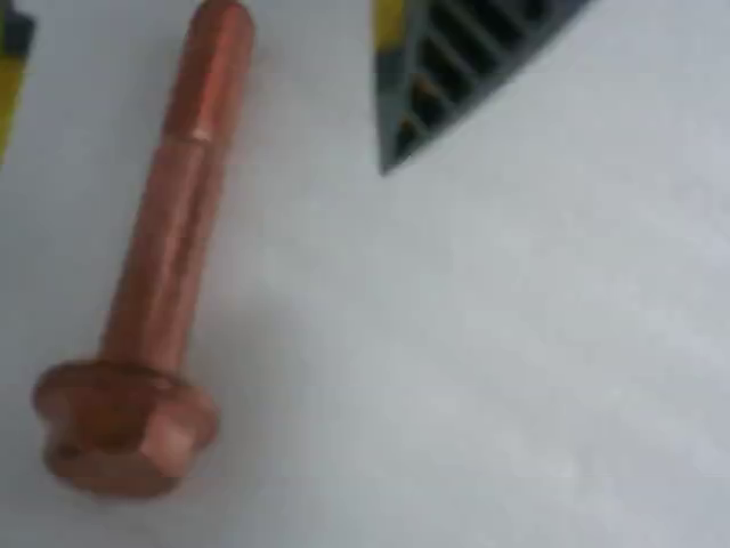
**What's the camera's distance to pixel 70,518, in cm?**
19 centimetres

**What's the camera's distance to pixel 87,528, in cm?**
19 centimetres

